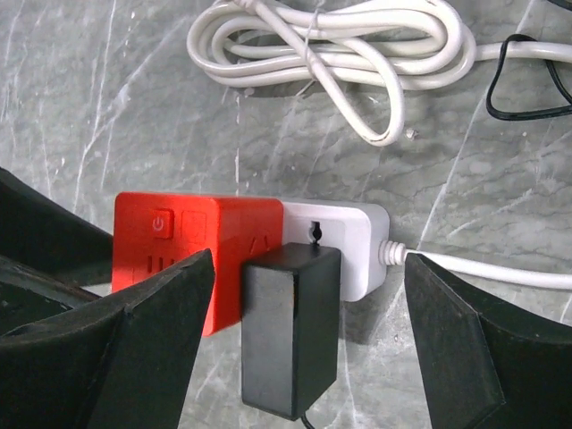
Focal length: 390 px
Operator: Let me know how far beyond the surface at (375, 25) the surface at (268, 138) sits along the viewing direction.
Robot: 0.070 m
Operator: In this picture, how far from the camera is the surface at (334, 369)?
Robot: 0.206 m
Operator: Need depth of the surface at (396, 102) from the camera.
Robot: 0.180 m
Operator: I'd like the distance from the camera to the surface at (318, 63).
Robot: 0.206 m
